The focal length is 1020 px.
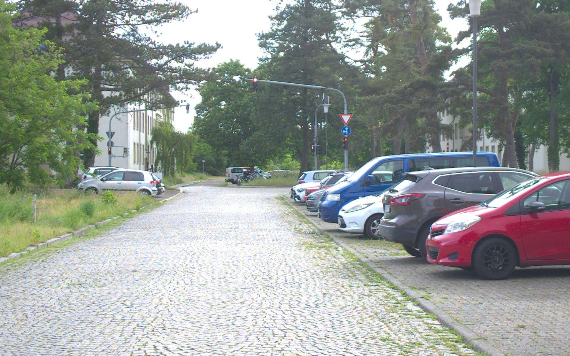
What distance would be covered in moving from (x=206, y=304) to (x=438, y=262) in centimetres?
463

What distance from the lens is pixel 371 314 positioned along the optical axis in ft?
35.7

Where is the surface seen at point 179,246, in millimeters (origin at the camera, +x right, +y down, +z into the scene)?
(-2004, 1389, 19593)

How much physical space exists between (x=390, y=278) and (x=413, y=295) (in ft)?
6.56

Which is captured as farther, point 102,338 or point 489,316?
point 489,316

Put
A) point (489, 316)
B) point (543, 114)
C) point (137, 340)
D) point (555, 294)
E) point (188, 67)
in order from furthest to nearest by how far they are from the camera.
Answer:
point (188, 67) → point (543, 114) → point (555, 294) → point (489, 316) → point (137, 340)

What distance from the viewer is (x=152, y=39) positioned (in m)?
69.8

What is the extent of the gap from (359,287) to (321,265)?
9.88 ft

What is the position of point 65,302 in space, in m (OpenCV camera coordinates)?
(-2.51, 1.46, 11.71)

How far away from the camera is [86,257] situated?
698 inches

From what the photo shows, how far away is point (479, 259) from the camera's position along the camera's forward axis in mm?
14031

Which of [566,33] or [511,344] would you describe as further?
[566,33]

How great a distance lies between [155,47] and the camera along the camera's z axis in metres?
66.4

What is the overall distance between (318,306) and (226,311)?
1116 millimetres

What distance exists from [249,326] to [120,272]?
5.47m

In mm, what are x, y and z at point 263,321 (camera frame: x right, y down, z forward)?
(-197, 1451, 10106)

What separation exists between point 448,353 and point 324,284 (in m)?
4.88

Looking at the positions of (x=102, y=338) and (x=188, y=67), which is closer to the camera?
(x=102, y=338)

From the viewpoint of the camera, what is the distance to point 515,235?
14.0 meters

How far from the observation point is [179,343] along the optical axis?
8.80 m

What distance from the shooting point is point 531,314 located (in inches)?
432

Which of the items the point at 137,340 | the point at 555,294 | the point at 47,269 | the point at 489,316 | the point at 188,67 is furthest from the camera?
the point at 188,67

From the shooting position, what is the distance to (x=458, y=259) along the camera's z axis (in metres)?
14.2
